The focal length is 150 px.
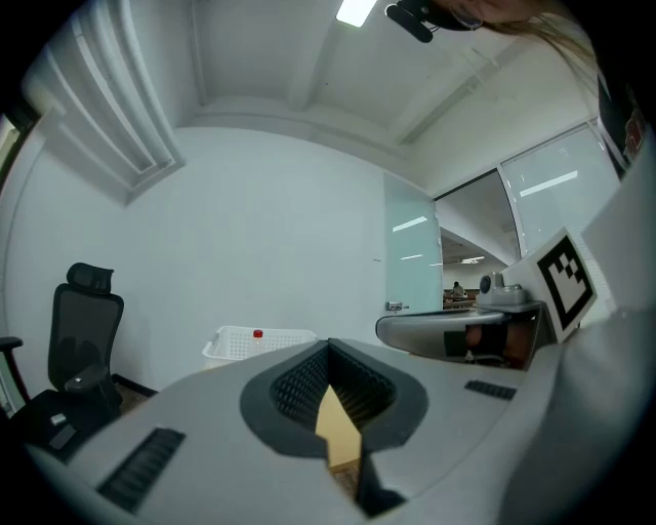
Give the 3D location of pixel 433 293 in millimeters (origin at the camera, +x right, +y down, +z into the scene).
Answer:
(1277, 380, 1642)

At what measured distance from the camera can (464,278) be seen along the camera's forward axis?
3706 millimetres

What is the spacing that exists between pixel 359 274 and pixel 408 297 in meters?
0.631

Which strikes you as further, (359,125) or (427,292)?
(359,125)

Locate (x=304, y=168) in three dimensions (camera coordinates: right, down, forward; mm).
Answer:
(-217, -909, 1357)

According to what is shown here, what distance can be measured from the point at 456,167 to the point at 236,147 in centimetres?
261.4

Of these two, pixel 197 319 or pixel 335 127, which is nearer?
pixel 197 319

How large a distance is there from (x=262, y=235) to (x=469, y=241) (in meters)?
3.832

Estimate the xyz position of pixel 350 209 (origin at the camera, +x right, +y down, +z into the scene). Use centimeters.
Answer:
(22.1, -51.5, 145.5)

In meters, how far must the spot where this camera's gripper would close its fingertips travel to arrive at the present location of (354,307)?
1.284

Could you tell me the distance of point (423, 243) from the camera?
1709 mm

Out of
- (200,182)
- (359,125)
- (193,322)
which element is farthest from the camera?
(359,125)

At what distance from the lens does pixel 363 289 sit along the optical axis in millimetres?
1382

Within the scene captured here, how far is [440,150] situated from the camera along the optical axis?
168.3cm

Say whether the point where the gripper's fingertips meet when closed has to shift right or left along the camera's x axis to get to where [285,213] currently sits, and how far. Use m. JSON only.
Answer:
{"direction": "left", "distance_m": 0.356}

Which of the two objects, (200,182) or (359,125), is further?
(359,125)

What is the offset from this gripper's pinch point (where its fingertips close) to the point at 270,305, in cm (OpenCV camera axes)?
(-43.6, 26.6, 98.8)

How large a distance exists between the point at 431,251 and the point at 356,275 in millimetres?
1131

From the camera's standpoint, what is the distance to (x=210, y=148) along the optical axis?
106.2 cm

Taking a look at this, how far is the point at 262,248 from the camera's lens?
1.136 metres

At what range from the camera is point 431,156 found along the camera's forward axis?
1841mm

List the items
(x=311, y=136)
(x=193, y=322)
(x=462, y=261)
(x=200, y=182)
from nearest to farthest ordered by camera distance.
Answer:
(x=193, y=322) < (x=200, y=182) < (x=311, y=136) < (x=462, y=261)

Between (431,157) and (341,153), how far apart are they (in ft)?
4.937

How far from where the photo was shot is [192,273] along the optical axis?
929 mm

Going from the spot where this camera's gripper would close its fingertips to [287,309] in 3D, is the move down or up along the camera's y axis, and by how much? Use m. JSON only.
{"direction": "down", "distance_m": 0.305}

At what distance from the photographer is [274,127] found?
1446mm

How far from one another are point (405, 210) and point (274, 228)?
149.1 cm
